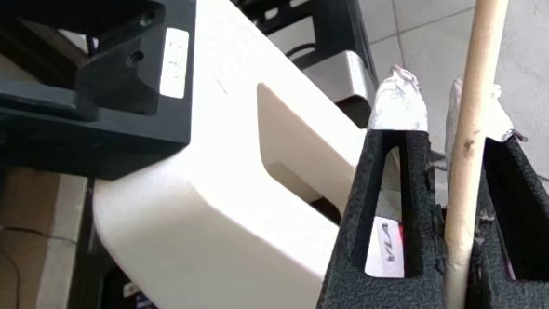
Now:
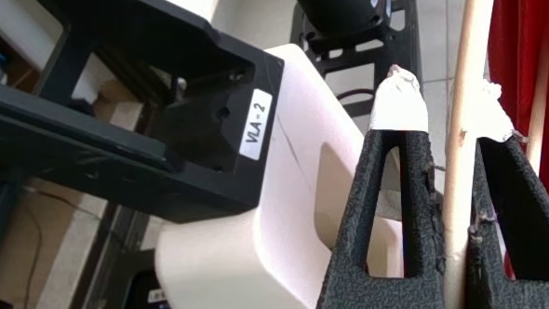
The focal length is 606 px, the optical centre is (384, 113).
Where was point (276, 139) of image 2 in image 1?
[201, 75]
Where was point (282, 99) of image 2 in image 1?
[200, 35]
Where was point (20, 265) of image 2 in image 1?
[4, 305]
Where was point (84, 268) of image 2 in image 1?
[69, 294]
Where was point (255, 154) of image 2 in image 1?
[178, 93]
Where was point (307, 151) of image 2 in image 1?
[240, 90]
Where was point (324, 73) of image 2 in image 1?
[263, 35]
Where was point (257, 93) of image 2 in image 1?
[170, 32]
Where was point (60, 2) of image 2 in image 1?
out of view
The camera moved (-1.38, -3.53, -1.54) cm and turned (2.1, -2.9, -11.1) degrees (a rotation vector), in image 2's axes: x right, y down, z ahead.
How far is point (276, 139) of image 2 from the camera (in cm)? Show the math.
Same point in image 1: (201, 75)
Lens distortion: small
Without the rotation = (201, 75) rotated by (-2.1, 2.9, 11.1) degrees = (243, 66)
Shift in y = 66 − 139 = -73 px
Pixels from centre = 66 − 113 = -47 px
Depth = (focal length × move down − pixels from centre × move ahead) ÷ shift = (606 × (-3.53) − (-47) × (-1.54)) ÷ (-73) = (-2139.18 − 72.38) ÷ (-73) = -2211.56 ÷ (-73) = 30.3 cm
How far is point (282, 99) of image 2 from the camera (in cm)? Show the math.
Same point in image 1: (200, 35)
Lens distortion: small
Without the rotation = (200, 35) rotated by (-2.1, 2.9, 11.1) degrees = (250, 28)
Shift in y = 28 − 99 = -71 px
Pixels from centre = 28 − 113 = -85 px
Depth = (focal length × move down − pixels from centre × move ahead) ÷ shift = (606 × (-3.53) − (-85) × (-1.54)) ÷ (-71) = (-2139.18 − 130.9) ÷ (-71) = -2270.08 ÷ (-71) = 32.0 cm
